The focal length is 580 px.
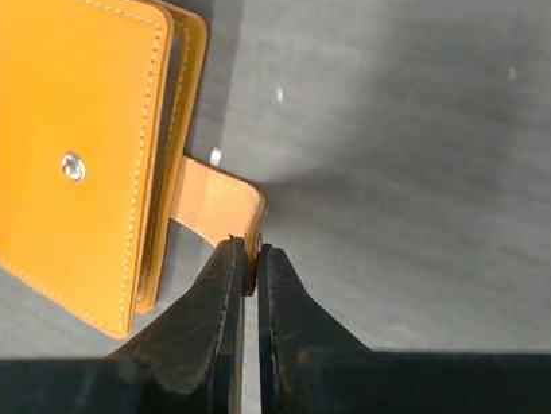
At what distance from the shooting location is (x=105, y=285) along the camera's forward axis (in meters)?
0.177

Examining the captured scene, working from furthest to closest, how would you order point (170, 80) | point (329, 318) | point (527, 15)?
point (170, 80) → point (527, 15) → point (329, 318)

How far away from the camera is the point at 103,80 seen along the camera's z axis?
149 millimetres

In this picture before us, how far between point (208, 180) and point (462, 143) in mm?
72

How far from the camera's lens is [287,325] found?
91 millimetres

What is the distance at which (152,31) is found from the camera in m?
0.136

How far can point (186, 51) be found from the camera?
150mm

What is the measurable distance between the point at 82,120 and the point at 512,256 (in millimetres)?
116

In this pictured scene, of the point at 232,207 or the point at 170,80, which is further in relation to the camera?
the point at 232,207

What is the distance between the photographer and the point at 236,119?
160 mm

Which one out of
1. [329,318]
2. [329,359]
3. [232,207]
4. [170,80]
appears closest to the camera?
[329,359]

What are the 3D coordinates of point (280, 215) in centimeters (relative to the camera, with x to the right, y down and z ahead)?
(0.1, 0.2, 16.5)

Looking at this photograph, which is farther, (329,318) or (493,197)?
(493,197)

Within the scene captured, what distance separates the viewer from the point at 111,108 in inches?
5.94

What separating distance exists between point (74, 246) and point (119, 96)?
2.15 inches

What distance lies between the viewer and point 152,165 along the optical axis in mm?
154

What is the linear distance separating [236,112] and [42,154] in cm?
6.1

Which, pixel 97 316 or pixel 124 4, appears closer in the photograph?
pixel 124 4

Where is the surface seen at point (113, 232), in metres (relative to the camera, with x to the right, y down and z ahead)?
(-0.047, 0.007, 0.167)

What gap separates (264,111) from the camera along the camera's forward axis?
0.155m

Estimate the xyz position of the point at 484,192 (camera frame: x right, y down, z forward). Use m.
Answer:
(0.049, -0.004, 0.138)

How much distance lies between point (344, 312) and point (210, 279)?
65 mm

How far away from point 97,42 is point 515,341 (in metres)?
0.130
